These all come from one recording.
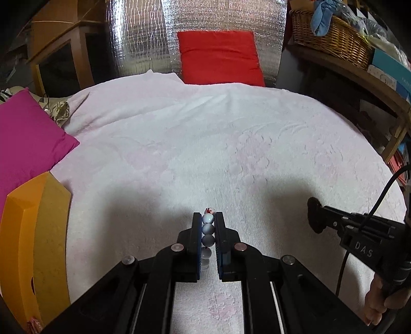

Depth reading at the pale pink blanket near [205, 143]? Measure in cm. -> 27.0cm.
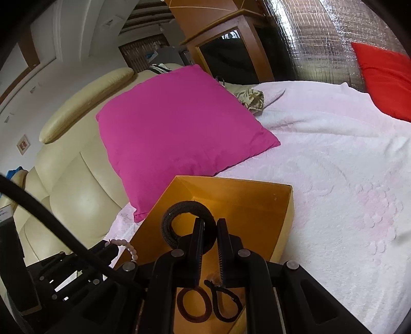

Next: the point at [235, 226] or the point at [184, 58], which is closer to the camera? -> The point at [235, 226].
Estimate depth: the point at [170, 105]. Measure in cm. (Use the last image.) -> 32.9cm.
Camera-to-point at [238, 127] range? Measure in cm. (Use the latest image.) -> 33.2cm.
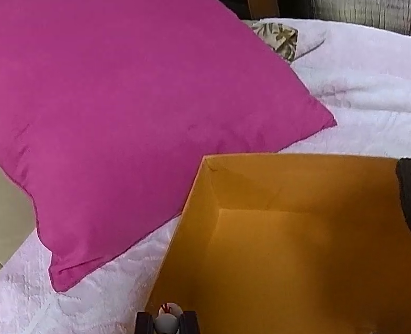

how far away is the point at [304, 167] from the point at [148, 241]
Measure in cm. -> 15.4cm.
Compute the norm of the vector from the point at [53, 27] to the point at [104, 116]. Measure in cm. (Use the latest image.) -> 12.1cm.
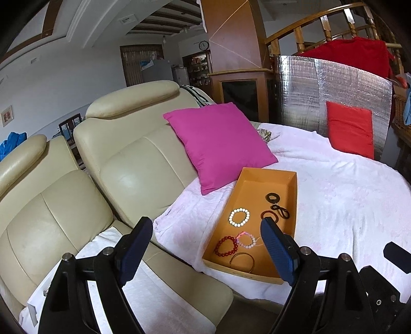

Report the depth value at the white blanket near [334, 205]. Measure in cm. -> 39.6cm.
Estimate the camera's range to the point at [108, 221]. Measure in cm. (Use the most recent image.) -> 53.7cm.
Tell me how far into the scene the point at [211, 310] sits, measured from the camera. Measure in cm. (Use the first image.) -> 11.3cm.
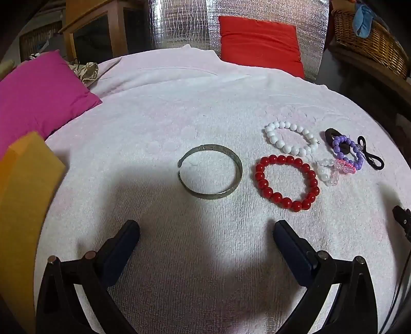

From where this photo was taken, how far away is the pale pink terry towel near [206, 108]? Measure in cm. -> 21.3cm.
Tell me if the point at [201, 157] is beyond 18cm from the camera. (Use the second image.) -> Yes.
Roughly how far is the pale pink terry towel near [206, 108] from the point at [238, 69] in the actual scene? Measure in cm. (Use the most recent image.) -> 31.6cm.
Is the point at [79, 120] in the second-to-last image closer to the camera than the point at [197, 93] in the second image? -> No.
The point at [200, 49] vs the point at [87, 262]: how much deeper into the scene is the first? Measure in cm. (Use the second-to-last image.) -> 383.7cm.
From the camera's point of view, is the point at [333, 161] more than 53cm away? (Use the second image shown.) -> No.
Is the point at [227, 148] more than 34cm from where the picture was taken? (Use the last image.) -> No.
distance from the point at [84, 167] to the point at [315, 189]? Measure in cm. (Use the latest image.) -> 24.4cm.
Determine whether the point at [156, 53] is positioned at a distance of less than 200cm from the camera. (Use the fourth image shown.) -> No.
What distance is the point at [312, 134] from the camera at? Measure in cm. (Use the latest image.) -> 17.3cm.
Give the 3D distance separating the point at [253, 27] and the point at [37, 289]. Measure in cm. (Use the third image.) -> 47.7cm.
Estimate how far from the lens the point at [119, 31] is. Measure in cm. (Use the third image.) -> 29.9cm.
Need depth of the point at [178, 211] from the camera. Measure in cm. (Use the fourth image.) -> 53.8cm.
